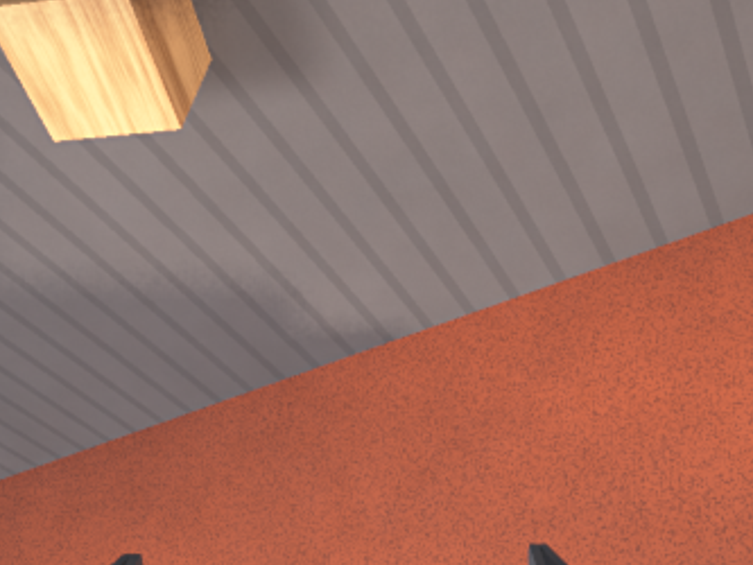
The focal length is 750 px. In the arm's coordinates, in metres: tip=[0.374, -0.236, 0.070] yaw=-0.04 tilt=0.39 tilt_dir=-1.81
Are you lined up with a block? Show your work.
Block: at (102, 35)
Where the gripper would land: (378, 191)
Offset right in the picture ≈ -0.048 m
Offset up in the picture ≈ 0.057 m
Picture right, in the arm's axes = (cos(yaw), sin(yaw)) = (cos(-0.04), sin(-0.04)) = (0.999, -0.040)
Picture up, in the arm's axes = (-sin(yaw), cos(yaw)) = (0.040, 0.999)
Move = offset right * picture right + offset up * picture up = -0.048 * (0.999, -0.040) + 0.057 * (0.040, 0.999) = (-0.046, 0.059) m
Goal = tip + move = (0.374, -0.236) + (-0.046, 0.059) = (0.328, -0.177) m
Length of the move = sqrt((-0.046)^2 + 0.059^2) = 0.075 m
Lined up (within 0.02 m)? 0.075 >= 0.02, so no
